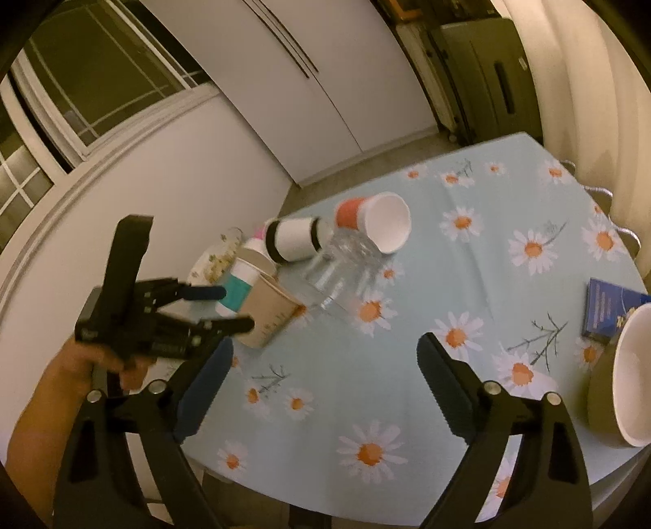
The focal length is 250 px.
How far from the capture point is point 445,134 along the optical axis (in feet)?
3.824

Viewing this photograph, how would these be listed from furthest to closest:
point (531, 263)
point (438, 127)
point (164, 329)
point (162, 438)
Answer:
1. point (438, 127)
2. point (531, 263)
3. point (164, 329)
4. point (162, 438)

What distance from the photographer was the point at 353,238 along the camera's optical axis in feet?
0.901

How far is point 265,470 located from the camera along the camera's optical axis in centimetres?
21.1

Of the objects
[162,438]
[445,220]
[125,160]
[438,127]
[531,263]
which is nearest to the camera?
[162,438]

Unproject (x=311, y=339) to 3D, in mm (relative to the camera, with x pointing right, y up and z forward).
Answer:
(-14, -86, 300)

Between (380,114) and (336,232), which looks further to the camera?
(380,114)

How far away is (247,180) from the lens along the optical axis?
50.36 inches

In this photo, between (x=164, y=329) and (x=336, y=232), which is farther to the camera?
(x=336, y=232)

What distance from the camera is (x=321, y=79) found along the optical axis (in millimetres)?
1074

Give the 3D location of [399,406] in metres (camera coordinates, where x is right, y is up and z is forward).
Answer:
(0.070, -0.123, 0.195)

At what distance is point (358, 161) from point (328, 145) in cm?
21.7

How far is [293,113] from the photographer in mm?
1255

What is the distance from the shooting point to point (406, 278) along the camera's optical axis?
0.916 feet

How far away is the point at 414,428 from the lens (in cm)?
17.5

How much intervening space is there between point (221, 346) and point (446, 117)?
4.674ft

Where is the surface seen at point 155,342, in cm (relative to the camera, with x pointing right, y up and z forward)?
(-13.0, -5.6, 15.7)

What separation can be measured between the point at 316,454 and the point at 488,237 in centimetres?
30.1

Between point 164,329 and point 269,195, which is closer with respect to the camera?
point 164,329

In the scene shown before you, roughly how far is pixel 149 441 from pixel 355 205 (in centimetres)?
30.4

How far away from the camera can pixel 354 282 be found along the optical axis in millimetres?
272

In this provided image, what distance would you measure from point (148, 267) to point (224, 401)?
2.096ft

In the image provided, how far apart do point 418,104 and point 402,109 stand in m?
0.102
